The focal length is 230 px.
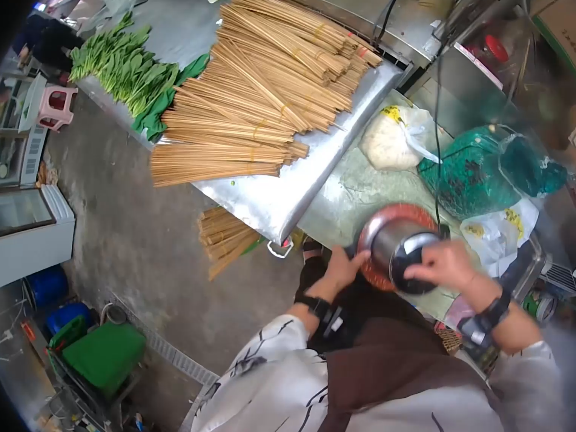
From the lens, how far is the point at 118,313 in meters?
1.586

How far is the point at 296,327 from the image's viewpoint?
360 millimetres

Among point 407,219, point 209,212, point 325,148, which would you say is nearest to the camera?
point 407,219

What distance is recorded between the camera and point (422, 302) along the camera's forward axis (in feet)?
2.354

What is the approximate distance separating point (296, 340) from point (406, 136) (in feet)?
1.832

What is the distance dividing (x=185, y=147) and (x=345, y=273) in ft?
1.701

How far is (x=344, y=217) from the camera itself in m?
0.690

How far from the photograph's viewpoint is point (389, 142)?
0.570 metres

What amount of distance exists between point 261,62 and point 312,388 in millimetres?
665

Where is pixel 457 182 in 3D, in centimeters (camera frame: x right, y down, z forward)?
(41.7, -8.6, 46.2)

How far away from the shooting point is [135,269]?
1.451 m

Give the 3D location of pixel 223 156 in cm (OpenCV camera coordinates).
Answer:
(-16.6, -14.8, 55.8)

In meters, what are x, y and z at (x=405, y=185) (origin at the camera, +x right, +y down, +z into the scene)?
(0.366, -0.100, 0.664)

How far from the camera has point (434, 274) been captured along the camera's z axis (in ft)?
0.995

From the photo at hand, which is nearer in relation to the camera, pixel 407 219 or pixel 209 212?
pixel 407 219

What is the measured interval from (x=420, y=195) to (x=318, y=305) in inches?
20.11

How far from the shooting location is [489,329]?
0.745ft

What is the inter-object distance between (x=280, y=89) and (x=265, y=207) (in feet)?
0.988

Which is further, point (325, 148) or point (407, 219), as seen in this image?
point (325, 148)

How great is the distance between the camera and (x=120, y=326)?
1649 millimetres

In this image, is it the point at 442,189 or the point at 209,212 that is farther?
the point at 209,212

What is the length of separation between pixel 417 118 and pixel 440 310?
698 mm

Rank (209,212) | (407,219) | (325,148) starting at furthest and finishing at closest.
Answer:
(209,212) > (325,148) > (407,219)
